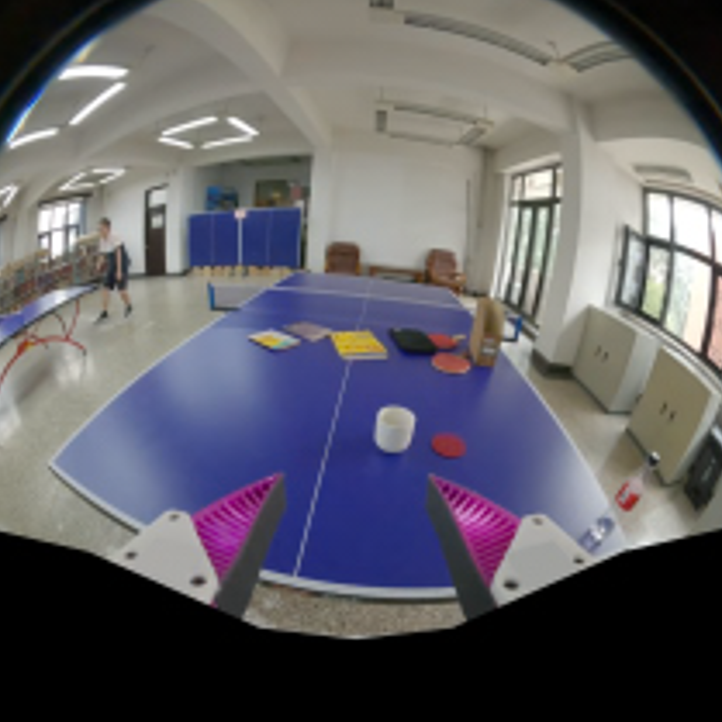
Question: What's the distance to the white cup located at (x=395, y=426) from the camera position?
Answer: about 0.68 m

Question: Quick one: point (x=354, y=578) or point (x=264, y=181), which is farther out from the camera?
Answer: point (x=264, y=181)

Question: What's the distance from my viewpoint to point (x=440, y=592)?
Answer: about 0.37 m

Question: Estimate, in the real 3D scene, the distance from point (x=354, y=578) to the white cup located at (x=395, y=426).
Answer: about 0.36 m

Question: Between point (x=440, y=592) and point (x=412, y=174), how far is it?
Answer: about 7.08 m

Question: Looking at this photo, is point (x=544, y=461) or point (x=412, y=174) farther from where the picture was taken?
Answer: point (x=412, y=174)

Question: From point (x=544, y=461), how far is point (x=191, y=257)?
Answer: about 7.96 m

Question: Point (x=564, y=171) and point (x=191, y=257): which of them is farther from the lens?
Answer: point (x=191, y=257)

